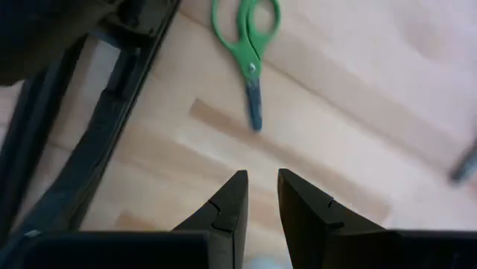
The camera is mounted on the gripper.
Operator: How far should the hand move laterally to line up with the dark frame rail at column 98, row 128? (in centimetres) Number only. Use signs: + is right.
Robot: -12.2
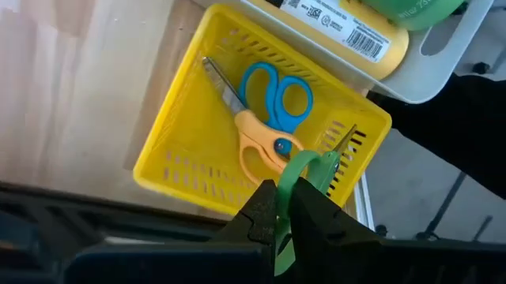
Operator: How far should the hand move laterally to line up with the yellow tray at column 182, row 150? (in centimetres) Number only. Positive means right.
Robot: -6.8
